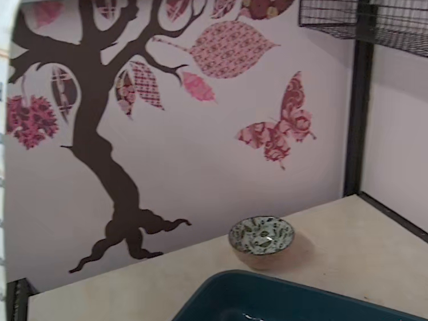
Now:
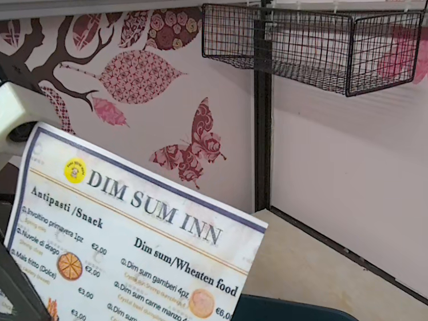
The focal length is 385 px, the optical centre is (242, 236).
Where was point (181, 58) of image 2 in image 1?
[274, 28]
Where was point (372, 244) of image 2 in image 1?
out of view
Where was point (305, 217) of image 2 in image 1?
[401, 207]
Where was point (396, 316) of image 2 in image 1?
out of view
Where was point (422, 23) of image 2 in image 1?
out of view
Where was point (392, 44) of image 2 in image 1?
out of view
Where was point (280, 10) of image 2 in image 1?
out of view
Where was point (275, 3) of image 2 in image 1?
out of view
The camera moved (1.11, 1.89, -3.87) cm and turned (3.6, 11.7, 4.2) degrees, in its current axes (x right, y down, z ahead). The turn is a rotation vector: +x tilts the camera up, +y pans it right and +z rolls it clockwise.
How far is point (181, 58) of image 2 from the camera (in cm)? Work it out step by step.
Same point in image 1: (274, 28)
Lens distortion: small, but non-square pixels can throw off triangulation
Depth: about 74.4 cm
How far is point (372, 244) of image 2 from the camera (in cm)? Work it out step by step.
Same point in image 1: out of view, so can't triangulate
Depth: about 76.4 cm
